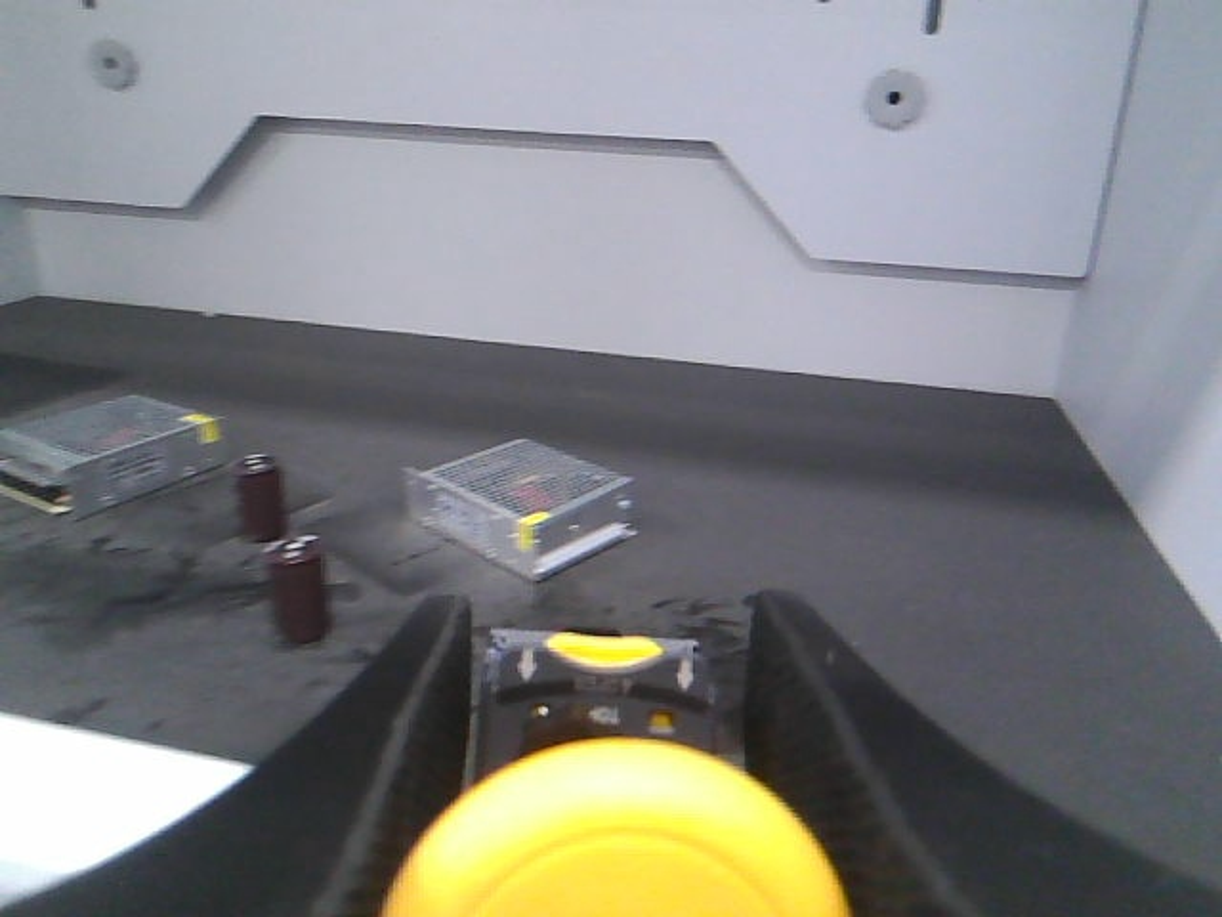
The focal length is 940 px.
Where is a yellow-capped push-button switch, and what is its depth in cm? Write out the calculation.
Pixel: (587, 650)
Edge pixels: (548, 648), (661, 654)
Size in the image = √((661 - 548)² + (654 - 648)²) = 113 px
Physical size ≈ 1.4 cm
Distance from the camera = focal length × physical size / size in the image = 940 × 1.4 / 113 = 11.6 cm
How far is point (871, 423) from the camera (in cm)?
90.6
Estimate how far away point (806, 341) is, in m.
1.046
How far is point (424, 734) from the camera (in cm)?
9.1
